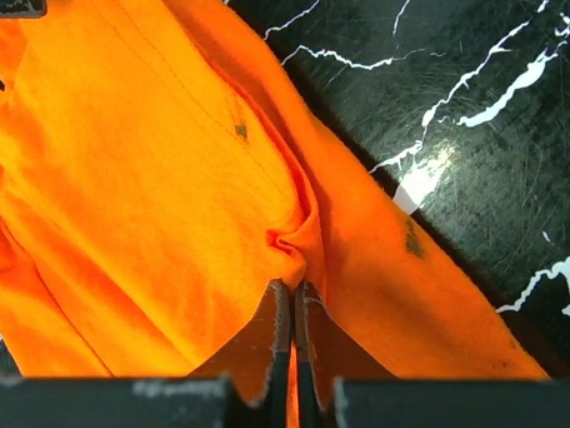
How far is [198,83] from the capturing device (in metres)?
0.17

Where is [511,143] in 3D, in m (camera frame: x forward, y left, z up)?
(0.125, -0.059, 0.018)

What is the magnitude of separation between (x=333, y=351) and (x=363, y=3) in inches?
4.14

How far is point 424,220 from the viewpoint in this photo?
0.455 feet

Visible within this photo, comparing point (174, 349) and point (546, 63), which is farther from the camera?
point (174, 349)

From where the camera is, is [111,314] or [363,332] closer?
[363,332]

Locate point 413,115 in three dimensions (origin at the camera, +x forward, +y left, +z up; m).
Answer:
(0.139, -0.037, 0.028)

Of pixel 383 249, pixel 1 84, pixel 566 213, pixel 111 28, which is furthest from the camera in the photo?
pixel 1 84

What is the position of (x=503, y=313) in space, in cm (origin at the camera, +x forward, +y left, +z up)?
(12.8, -5.8, -2.7)

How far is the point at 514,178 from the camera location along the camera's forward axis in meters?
0.12

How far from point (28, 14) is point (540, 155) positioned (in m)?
0.17

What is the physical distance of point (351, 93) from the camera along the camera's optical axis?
5.87 inches

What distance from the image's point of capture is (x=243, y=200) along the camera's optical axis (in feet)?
0.56

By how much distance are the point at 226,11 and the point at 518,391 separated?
16.0 cm

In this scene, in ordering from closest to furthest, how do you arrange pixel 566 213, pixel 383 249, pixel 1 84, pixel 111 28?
1. pixel 566 213
2. pixel 383 249
3. pixel 111 28
4. pixel 1 84

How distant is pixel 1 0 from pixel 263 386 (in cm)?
15.3

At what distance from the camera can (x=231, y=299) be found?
177mm

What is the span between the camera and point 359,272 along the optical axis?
0.15m

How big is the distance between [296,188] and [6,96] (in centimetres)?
15.2

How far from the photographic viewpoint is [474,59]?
0.424 ft

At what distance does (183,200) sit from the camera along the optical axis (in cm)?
18.7

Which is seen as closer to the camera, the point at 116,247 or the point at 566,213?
the point at 566,213

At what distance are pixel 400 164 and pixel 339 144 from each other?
0.02m
